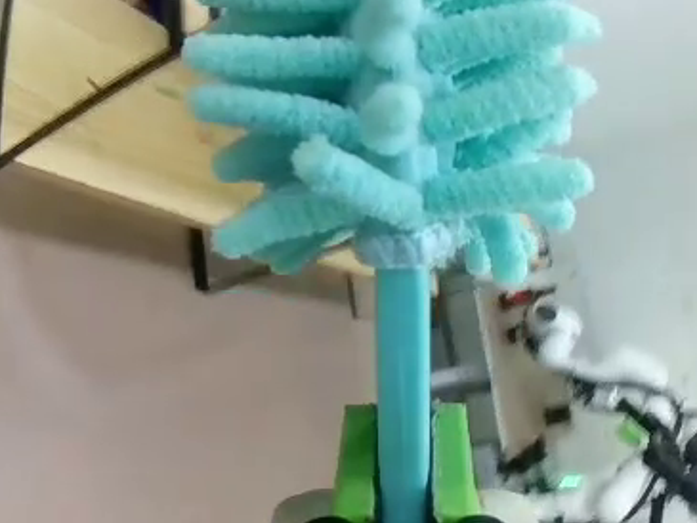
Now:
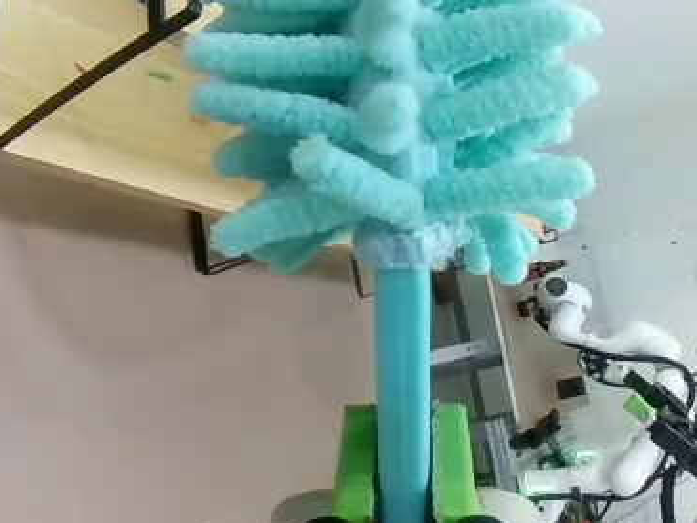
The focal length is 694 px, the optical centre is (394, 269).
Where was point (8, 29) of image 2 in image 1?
[22, 40]
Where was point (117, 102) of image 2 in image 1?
[126, 117]
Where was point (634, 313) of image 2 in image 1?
[623, 342]
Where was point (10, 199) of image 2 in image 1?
[15, 210]
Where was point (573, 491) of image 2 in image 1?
[557, 520]
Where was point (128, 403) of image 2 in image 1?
[126, 418]
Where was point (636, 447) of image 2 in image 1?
[622, 475]
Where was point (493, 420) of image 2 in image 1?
[480, 446]
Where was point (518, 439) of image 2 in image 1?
[504, 466]
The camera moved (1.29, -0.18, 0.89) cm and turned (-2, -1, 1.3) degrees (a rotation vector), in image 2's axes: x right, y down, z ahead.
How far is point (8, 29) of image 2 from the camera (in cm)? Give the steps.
In image 1: (22, 40)
Lens distortion: too large to triangulate
Depth by eye ≈ 45.1 cm
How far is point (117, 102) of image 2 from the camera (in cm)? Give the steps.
In image 1: (126, 117)
Lens distortion: too large to triangulate
Depth by eye ≈ 55.1 cm
